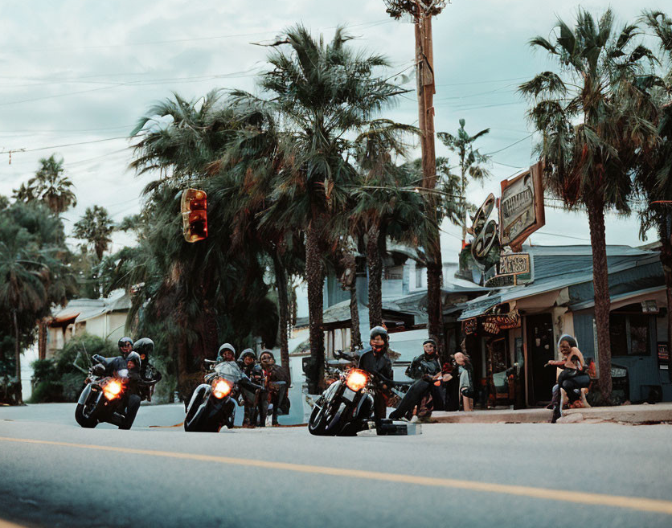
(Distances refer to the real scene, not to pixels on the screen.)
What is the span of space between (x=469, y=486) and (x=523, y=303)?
21.8 metres

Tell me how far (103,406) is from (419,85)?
37.4ft

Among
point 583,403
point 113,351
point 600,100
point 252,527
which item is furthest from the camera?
point 113,351

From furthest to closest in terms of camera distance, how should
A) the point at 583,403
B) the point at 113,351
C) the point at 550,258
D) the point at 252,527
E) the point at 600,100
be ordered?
the point at 113,351, the point at 550,258, the point at 600,100, the point at 583,403, the point at 252,527

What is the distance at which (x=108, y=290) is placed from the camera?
3998 centimetres

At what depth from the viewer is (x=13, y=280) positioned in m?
49.7

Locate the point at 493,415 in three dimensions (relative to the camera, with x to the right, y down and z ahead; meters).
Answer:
(3.08, 2.97, 17.62)

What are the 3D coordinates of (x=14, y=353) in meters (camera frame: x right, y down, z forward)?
(-20.28, 5.62, 56.58)

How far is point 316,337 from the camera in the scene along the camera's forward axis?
25.5 m

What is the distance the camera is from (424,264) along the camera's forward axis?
24263mm

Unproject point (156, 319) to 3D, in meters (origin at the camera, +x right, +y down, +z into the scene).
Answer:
(-7.13, 2.20, 35.66)

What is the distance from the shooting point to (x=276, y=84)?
2505 centimetres

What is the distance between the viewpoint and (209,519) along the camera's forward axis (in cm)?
340

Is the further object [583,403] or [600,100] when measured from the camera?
[600,100]

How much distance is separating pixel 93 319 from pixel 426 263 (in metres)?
46.6

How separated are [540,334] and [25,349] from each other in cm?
4156

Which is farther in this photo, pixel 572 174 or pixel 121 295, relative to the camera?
pixel 121 295

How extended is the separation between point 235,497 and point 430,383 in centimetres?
1019

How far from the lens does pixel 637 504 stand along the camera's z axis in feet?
11.2

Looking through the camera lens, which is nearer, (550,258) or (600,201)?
(600,201)

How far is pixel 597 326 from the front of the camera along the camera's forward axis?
22259 mm

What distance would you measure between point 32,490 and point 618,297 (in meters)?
22.2

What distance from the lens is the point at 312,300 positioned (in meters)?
25.6
